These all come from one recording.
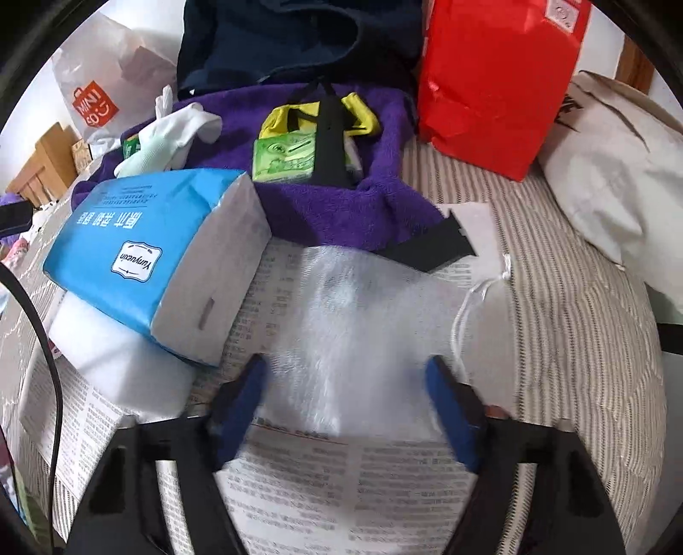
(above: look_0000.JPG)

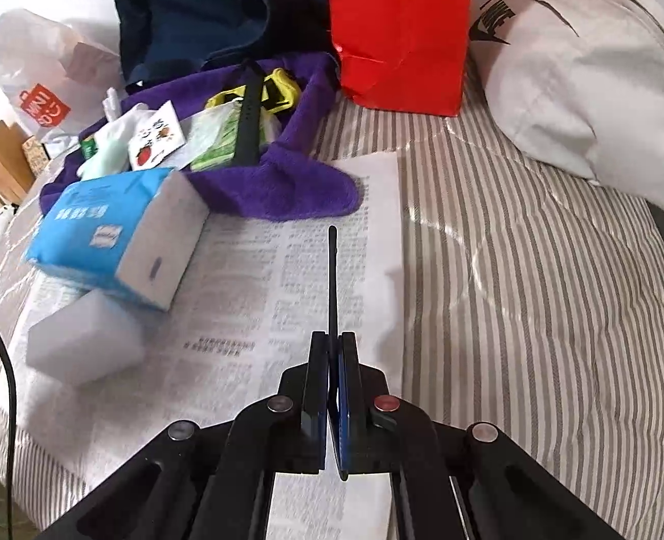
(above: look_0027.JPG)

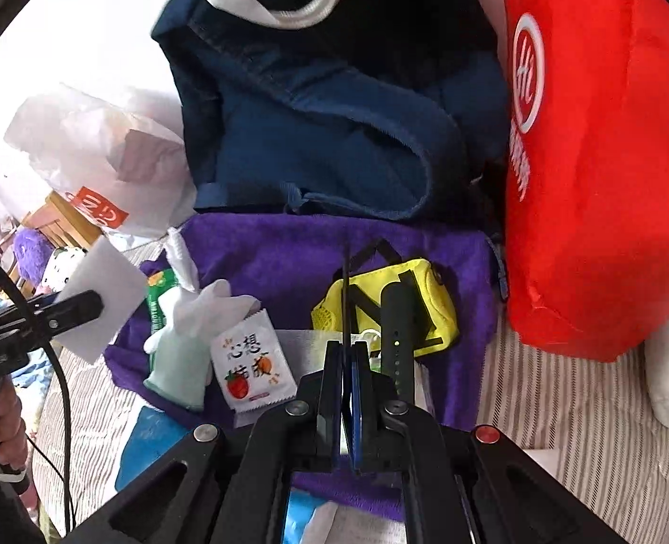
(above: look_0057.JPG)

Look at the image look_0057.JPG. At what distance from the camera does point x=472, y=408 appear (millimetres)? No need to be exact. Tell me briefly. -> Roughly 144 millimeters from the viewpoint.
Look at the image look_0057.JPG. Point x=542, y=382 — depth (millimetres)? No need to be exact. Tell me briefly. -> Depth: 163 millimeters.
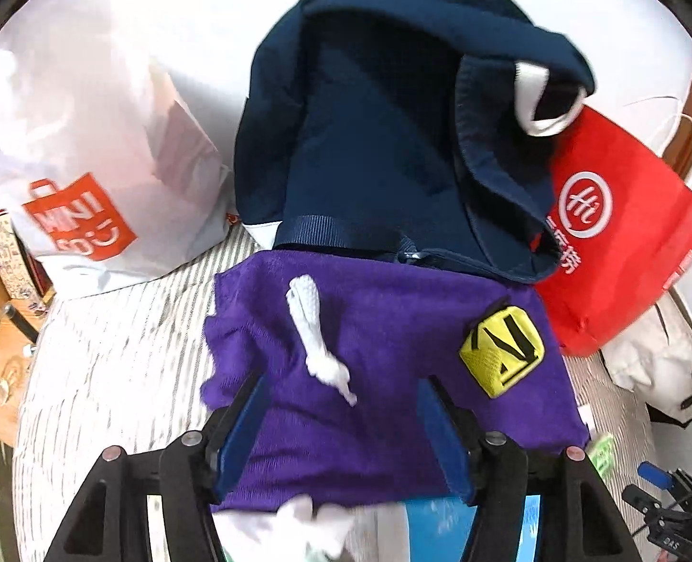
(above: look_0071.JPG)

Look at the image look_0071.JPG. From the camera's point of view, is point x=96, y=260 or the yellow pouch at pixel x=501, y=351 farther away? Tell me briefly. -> Probably the yellow pouch at pixel x=501, y=351.
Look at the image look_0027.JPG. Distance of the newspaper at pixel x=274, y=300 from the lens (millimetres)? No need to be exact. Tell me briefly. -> Approximately 183 millimeters.
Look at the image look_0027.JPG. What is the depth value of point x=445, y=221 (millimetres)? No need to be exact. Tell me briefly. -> Depth: 196 millimeters.
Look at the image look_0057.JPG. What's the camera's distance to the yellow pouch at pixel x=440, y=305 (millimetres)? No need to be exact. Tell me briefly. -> Around 188 millimeters.
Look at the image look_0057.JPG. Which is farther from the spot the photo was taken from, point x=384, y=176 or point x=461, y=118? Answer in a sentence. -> Point x=384, y=176, it's more distant.
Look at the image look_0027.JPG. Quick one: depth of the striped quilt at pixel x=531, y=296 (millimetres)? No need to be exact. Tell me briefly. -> Roughly 159 millimeters.
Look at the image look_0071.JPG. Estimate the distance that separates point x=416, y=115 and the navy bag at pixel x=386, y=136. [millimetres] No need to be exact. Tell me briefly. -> Best guess: 39 millimeters.
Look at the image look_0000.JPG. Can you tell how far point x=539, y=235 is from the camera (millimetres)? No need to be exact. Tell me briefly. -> Depth: 167 millimeters.
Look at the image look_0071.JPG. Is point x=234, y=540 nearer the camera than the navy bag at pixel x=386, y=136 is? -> yes
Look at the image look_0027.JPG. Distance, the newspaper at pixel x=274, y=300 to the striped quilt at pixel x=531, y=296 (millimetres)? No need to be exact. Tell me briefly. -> roughly 153 millimeters
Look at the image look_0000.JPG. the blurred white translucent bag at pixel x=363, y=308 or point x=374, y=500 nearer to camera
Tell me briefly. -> Point x=374, y=500, it seems.
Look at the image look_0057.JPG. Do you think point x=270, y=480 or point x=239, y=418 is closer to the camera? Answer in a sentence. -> Point x=270, y=480 is closest.
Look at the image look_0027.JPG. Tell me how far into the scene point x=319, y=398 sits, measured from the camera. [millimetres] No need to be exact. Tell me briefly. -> Maybe 82 millimeters.
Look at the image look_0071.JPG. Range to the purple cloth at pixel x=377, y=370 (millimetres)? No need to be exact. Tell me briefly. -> Roughly 243 millimeters.
